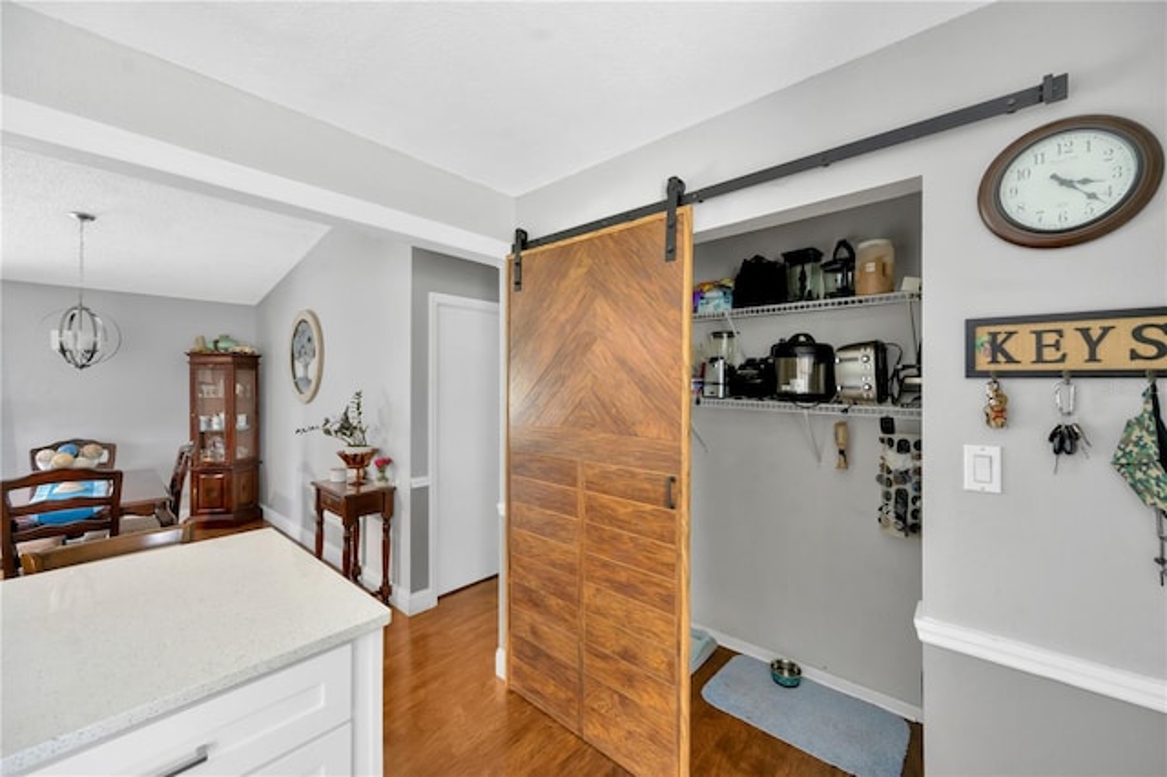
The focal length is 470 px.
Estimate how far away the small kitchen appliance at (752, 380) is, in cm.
226.1
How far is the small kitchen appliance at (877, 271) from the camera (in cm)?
188.8
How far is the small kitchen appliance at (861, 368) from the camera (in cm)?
193.3
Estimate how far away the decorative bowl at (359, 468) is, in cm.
321.5
